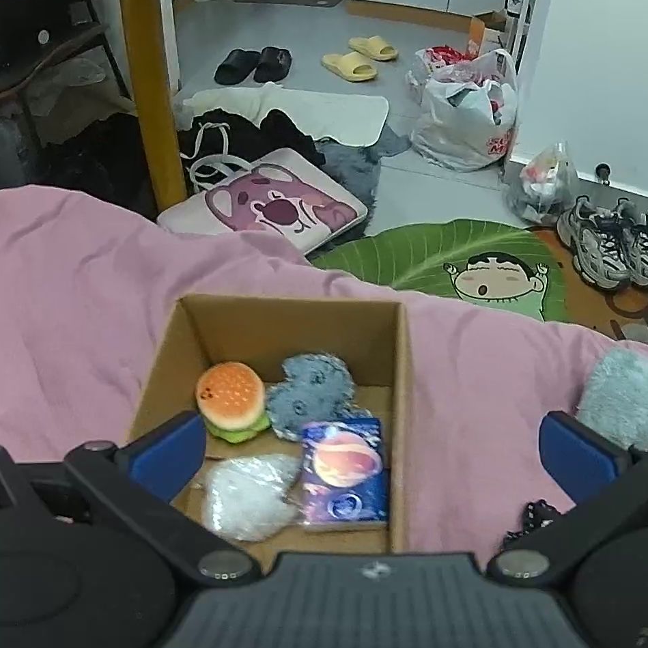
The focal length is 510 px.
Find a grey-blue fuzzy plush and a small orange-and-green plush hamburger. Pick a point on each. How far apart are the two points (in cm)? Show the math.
Grey-blue fuzzy plush: at (313, 394), depth ≈ 34.6 cm
Small orange-and-green plush hamburger: at (233, 401), depth ≈ 34.0 cm
Offset across the image ≈ 5.6 cm
Depth offset = 34.6 − 34.0 = 0.6 cm
Distance = √(offset across the image² + depth offset²) = √(5.6² + 0.6²) = 5.6 cm
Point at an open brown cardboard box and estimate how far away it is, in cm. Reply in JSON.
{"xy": [402, 386], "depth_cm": 28.2}
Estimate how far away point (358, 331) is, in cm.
33.9
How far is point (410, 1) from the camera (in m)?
2.13
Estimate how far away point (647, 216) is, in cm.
111.3
